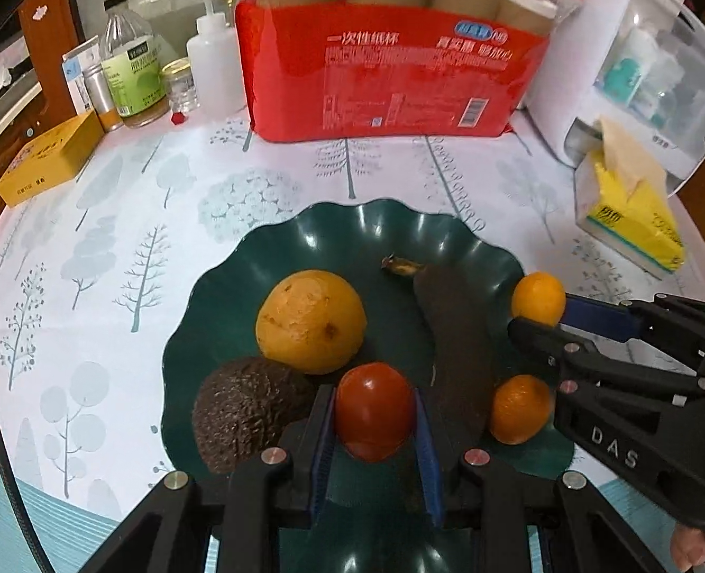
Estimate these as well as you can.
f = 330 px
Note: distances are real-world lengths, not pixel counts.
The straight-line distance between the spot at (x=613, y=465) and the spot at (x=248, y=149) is 0.346 metres.
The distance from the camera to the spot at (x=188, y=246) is 0.228 metres.
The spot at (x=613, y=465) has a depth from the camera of 0.063 metres.
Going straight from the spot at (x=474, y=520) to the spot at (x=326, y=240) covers 0.181 metres.
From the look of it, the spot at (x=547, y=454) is 0.145 metres from the camera.
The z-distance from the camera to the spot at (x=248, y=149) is 0.290 metres.
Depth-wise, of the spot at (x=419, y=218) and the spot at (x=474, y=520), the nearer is the spot at (x=474, y=520).
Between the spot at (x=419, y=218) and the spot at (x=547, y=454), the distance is 0.174 metres.
